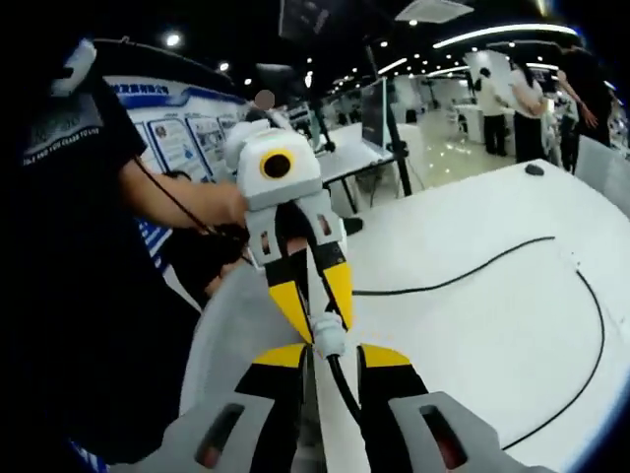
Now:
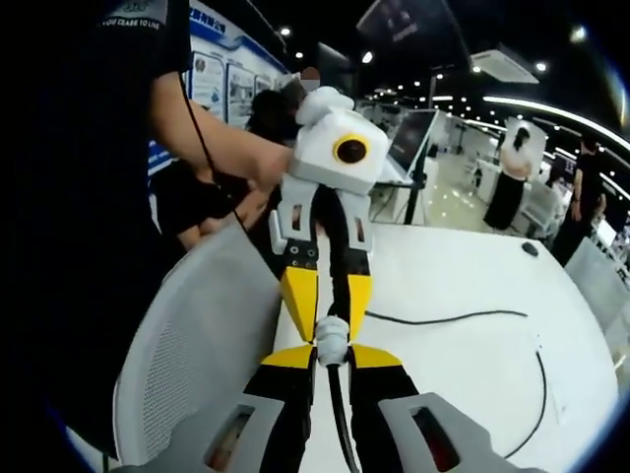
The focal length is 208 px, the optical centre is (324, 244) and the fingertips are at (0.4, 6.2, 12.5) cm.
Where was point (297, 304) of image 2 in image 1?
[287, 315]
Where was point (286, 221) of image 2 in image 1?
[258, 251]
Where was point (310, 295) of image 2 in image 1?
[295, 303]
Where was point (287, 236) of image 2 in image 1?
[263, 262]
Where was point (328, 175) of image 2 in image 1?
[274, 195]
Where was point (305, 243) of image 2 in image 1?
[278, 261]
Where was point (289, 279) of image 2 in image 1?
[274, 297]
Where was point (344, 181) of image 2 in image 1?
[290, 192]
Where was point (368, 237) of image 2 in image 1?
[336, 228]
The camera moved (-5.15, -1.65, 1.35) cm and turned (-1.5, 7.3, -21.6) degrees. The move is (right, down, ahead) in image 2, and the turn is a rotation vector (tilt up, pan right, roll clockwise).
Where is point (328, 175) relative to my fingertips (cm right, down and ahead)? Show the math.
Match in image 1: (274, 195)
Lens distortion: small
Corrected for the turn = (274, 195) rotated by (1.5, -7.3, 21.6) degrees = (269, 167)
Disparity in x = 269 - 328 = -59 px
Pixels from centre = 269 - 324 = -55 px
Depth = (focal length * move right - pixels from centre * move ahead) / disparity = (208 * (-5.15) - (-55) * 1.35) / (-59) = (-1071.2 - (-74.25)) / (-59) = -996.95 / (-59) = 16.9 cm
Right of the camera ~ 0.3 cm
Down from the camera ~ -5.8 cm
From the fingertips = (right, down, depth) - fingertips = (0.3, -5.8, 16.9) - (0.4, 6.2, 12.5) = (-0.1, -12.0, 4.4) cm
Is that point where the fingertips would close? no
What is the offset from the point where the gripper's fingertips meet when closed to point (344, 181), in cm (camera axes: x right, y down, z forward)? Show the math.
Match in image 1: (290, 192)
Lens distortion: small
Corrected for the turn = (290, 192) rotated by (1.5, -7.3, 21.6) degrees = (286, 171)
Disparity in x = 286 - 344 = -58 px
Pixels from centre = 286 - 324 = -38 px
Depth = (focal length * move right - pixels from centre * move ahead) / disparity = (208 * (-5.15) - (-38) * 1.35) / (-58) = (-1071.2 - (-51.3)) / (-58) = -1019.9 / (-58) = 17.6 cm
Right of the camera ~ 1.7 cm
Down from the camera ~ -5.5 cm
From the fingertips = (right, down, depth) - fingertips = (1.7, -5.5, 17.6) - (0.4, 6.2, 12.5) = (1.3, -11.7, 5.1) cm
Is that point where the fingertips would close? no
